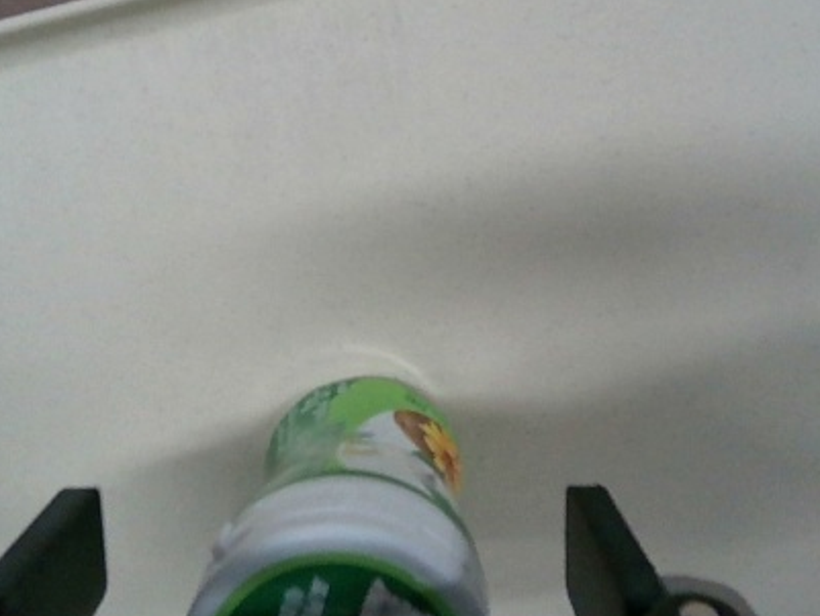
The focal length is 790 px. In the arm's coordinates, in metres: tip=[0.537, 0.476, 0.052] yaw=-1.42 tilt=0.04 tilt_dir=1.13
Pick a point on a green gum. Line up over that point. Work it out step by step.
Green gum: at (340, 592)
Spot straight below the gripper: (338, 493)
Error right in the image ~ 0.003 m
Error up in the image ~ -0.005 m
Image right, in the arm's axes = (cos(yaw), sin(yaw)) = (cos(-1.42), sin(-1.42)) = (0.150, -0.989)
Image up, in the arm's axes = (-sin(yaw), cos(yaw)) = (0.989, 0.150)
Move = error right * image right + error up * image up = 0.003 * (0.150, -0.989) + (-0.005) * (0.989, 0.150) = (-0.004, -0.004) m
Target = tip + move = (0.537, 0.476) + (-0.004, -0.004) = (0.533, 0.472) m
Length of the move = sqrt((-0.004)**2 + (-0.004)**2) = 0.006 m
Lined up to begin with (within 0.02 m)? 0.006 < 0.02, so yes
